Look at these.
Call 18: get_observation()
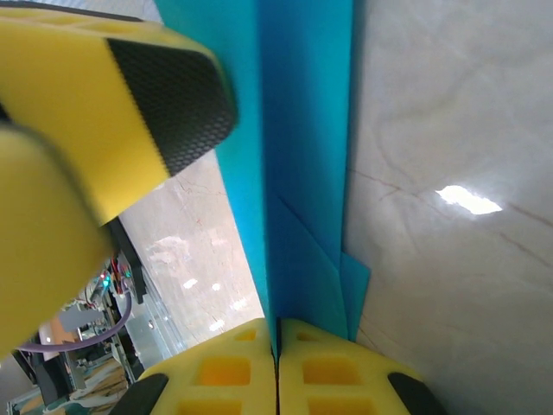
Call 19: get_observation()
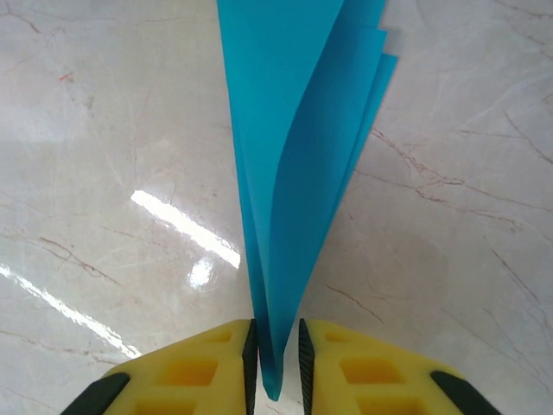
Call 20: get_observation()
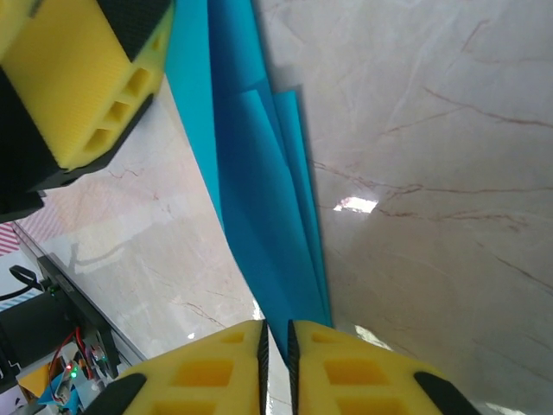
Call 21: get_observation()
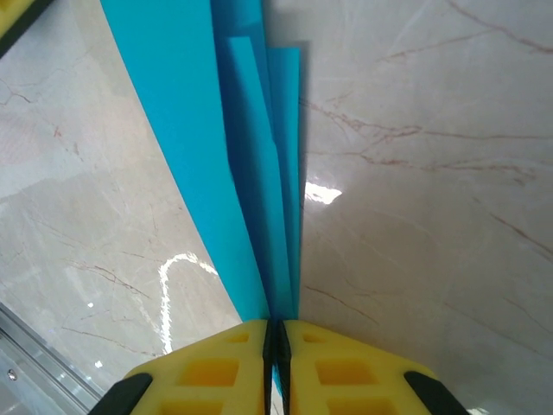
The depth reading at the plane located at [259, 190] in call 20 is 9.5 cm.
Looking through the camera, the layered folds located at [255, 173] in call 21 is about 7.5 cm away.
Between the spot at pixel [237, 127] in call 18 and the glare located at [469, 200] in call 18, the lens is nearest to the glare located at [469, 200] in call 18.
